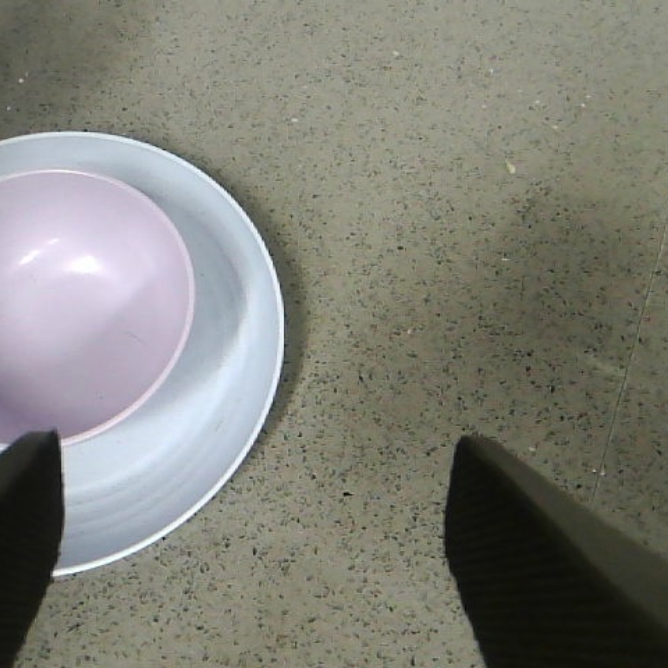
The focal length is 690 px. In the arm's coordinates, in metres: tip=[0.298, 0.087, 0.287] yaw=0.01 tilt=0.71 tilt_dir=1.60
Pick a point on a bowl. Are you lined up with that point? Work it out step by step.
Bowl: pixel (41, 309)
Going straight down, the gripper lands at: (258, 527)
Gap right in the picture ≈ -0.110 m
Gap up in the picture ≈ 0.101 m
Picture right, in the arm's axes = (cos(yaw), sin(yaw)) = (cos(0.01), sin(0.01)) = (1.000, 0.010)
Picture up, in the arm's axes = (-sin(yaw), cos(yaw)) = (-0.010, 1.000)
Move = gap right · picture right + gap up · picture up = -0.110 · (1.000, 0.010) + 0.101 · (-0.010, 1.000) = (-0.111, 0.100) m
New position = tip + move = (0.298, 0.087) + (-0.111, 0.100) = (0.187, 0.187) m
Distance to move = √((-0.111)² + 0.100²) = 0.149 m
Lined up (within 0.02 m)? 0.149 ≥ 0.02, so no
